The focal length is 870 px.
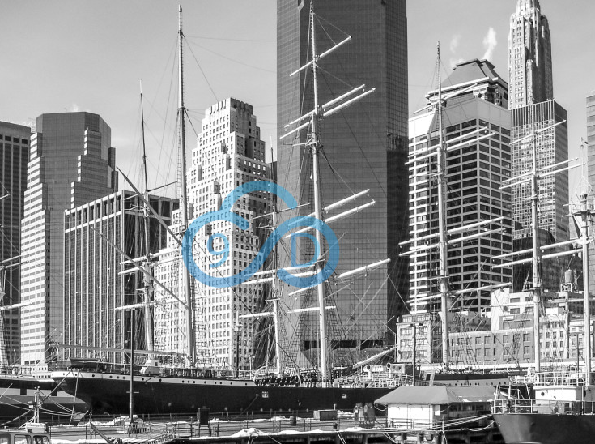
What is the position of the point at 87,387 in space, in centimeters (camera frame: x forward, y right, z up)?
(6995, -1710, -1346)

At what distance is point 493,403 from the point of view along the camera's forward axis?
2022 inches

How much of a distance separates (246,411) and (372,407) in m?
19.2

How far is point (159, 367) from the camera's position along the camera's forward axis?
249 ft

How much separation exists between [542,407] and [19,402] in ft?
159

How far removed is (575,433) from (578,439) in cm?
43

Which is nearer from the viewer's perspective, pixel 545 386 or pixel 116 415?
pixel 545 386

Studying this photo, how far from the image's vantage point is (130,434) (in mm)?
46830

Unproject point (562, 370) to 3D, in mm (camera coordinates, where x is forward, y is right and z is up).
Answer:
(63043, 18896, -10643)

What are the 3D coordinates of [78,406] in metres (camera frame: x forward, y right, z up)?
(71.68, -18.21, -15.36)

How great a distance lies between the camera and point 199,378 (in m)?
75.3

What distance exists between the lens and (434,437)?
53.9 m

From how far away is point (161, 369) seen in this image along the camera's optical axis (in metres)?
76.3

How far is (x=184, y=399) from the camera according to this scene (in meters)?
73.7

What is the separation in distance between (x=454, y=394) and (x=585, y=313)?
49.5 ft

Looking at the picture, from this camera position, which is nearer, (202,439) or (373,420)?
(202,439)

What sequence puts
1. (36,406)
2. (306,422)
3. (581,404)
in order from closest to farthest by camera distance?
(36,406) → (581,404) → (306,422)

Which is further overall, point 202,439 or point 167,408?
point 167,408

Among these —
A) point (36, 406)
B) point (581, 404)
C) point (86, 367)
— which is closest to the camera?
point (36, 406)

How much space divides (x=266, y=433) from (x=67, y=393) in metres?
26.9

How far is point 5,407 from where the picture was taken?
3020 inches

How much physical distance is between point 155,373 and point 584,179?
38.7 metres

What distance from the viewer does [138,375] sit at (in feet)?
242
